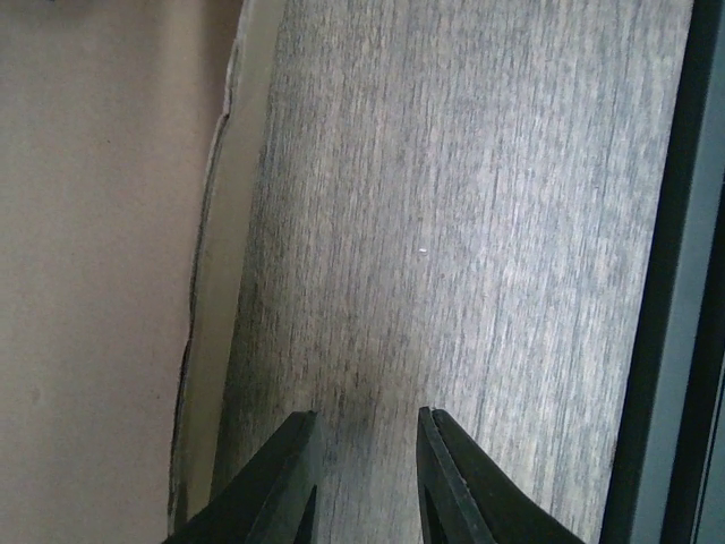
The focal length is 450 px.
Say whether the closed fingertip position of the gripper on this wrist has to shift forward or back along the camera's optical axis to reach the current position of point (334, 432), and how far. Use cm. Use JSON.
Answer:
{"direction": "forward", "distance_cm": 3.8}

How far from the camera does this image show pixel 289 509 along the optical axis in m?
0.067

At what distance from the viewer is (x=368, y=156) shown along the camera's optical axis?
12.8 centimetres

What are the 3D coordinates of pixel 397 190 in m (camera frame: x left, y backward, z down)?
(-0.009, -0.128, -0.025)

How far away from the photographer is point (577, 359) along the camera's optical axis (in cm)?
12.9

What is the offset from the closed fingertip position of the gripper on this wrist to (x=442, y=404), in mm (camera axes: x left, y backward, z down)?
(-22, -36, 3)

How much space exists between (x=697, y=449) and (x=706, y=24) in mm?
121

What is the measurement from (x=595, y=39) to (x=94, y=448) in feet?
0.627

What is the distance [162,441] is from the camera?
13.4 cm

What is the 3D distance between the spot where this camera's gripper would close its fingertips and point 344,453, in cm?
4.3

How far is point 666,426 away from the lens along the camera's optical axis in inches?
5.06

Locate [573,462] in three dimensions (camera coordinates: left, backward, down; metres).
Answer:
(-0.062, -0.131, 0.056)

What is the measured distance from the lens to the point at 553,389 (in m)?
0.130

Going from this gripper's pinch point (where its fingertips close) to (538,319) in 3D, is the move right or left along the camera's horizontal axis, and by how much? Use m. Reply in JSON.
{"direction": "right", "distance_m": 0.049}

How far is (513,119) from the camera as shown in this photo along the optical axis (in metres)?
0.126

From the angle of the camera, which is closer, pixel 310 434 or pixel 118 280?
pixel 310 434

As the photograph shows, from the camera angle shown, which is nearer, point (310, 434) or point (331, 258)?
point (310, 434)

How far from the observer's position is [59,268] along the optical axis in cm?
13.2

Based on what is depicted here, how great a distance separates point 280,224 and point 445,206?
1.90 inches

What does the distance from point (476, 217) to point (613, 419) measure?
0.238ft

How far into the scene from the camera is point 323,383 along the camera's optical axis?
0.435 feet

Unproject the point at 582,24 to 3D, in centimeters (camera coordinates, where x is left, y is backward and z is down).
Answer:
(-6.1, -12.4, -7.1)

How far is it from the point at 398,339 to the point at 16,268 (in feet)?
0.385

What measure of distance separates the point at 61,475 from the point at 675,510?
18.6cm

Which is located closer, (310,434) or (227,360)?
(310,434)
